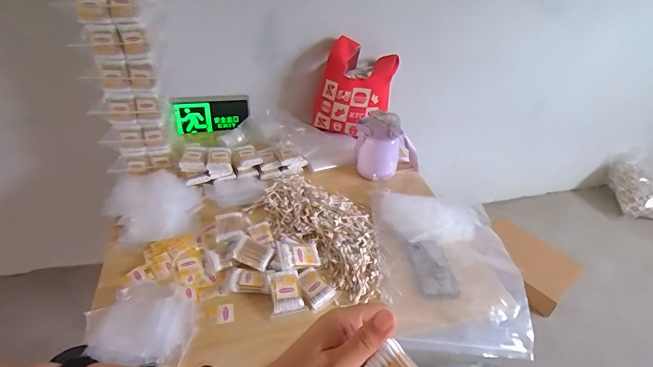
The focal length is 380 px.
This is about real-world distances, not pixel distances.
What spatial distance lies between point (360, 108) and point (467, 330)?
0.62 m

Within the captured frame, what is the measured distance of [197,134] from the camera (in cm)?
110.3

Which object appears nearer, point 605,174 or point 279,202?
point 279,202

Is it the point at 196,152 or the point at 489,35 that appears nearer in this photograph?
the point at 196,152

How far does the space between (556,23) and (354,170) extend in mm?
1035

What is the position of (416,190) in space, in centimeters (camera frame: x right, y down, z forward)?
(23.2, 1.8, 97.2)

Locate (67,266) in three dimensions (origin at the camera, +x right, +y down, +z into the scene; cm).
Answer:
(-89.2, 28.7, 129.7)

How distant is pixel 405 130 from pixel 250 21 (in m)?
0.80

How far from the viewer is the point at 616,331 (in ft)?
3.83

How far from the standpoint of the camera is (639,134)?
167.5 centimetres

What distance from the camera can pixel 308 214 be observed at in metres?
0.83

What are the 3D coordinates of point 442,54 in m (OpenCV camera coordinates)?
(0.437, -0.486, 1.419)

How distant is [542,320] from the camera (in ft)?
3.95

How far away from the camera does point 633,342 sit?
1145 mm

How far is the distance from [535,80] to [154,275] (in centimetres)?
153.4

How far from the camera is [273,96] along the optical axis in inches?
43.65

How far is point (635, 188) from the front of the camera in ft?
5.38

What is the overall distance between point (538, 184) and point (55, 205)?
6.183 ft

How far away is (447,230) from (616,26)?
4.012 feet

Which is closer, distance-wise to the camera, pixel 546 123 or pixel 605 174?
pixel 546 123

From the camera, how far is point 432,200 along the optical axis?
90.8 cm

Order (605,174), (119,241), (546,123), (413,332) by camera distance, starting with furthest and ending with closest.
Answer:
(605,174) → (546,123) → (119,241) → (413,332)

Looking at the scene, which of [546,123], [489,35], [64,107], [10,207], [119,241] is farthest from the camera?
[546,123]
